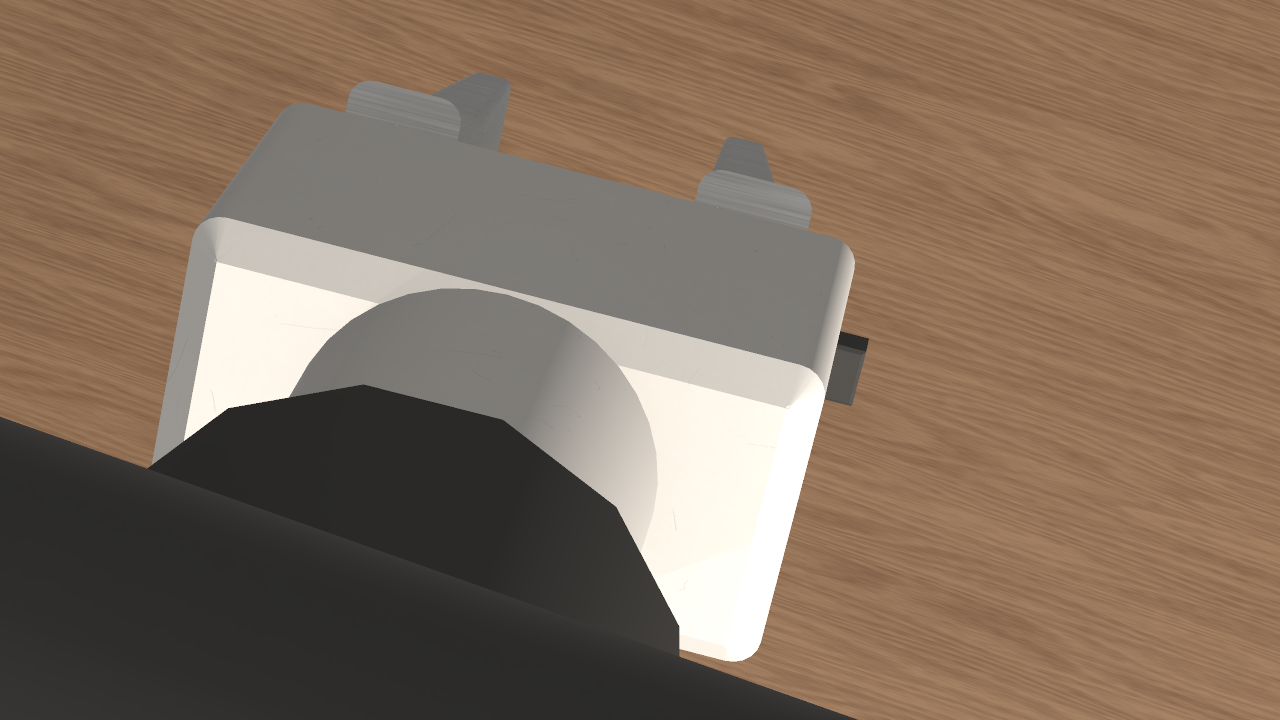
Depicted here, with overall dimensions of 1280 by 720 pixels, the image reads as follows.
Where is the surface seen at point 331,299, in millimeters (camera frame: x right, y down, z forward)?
(-39, -8, 454)

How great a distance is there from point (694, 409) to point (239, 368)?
5.9 cm

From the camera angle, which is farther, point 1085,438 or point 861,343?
point 1085,438

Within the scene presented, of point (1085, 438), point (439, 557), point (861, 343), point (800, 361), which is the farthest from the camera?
point (1085, 438)

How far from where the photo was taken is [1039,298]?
1539mm

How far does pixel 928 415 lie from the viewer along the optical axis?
5.037 feet

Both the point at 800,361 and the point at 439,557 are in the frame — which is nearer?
the point at 439,557

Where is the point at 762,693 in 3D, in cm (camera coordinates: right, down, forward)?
(1.2, 3.1, 33.9)

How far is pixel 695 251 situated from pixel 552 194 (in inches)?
0.87

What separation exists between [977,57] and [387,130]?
1.07 metres

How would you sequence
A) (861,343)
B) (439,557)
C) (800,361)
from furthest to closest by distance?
(861,343)
(800,361)
(439,557)

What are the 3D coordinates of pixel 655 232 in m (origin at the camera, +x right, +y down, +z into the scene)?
(0.002, -0.017, 0.484)

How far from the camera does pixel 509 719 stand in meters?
0.32

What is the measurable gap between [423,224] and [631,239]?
1.15 inches

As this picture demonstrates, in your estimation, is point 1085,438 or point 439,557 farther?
point 1085,438

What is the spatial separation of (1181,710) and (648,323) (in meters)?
1.10

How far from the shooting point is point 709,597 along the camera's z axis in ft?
1.52

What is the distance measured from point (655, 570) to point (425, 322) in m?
0.05

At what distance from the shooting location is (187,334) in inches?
18.18

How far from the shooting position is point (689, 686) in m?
0.33

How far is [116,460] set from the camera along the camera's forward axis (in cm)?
34.3

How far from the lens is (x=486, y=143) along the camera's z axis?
1.810 ft

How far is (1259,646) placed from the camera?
60.12 inches
